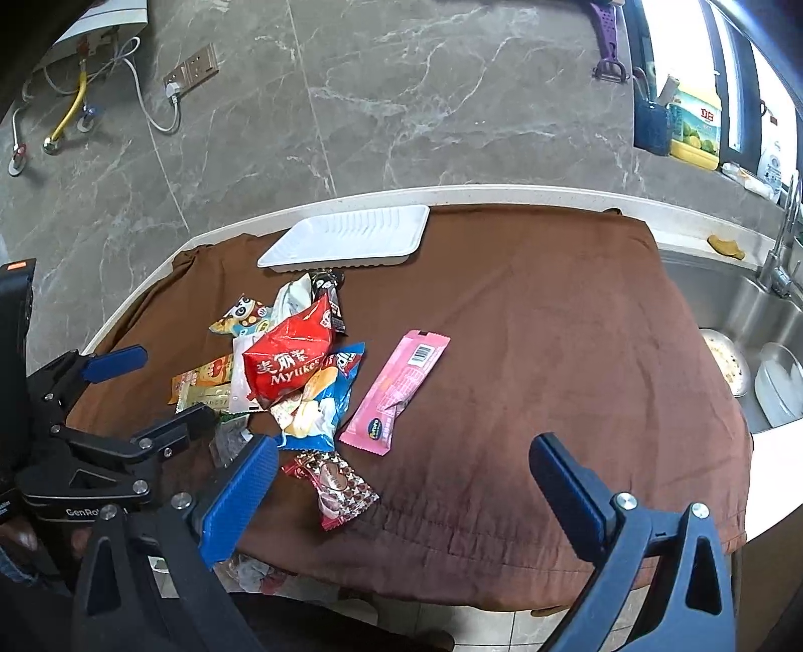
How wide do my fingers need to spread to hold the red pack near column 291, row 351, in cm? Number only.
5.5
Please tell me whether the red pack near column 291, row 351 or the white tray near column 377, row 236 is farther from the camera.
white tray
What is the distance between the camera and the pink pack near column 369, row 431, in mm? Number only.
248
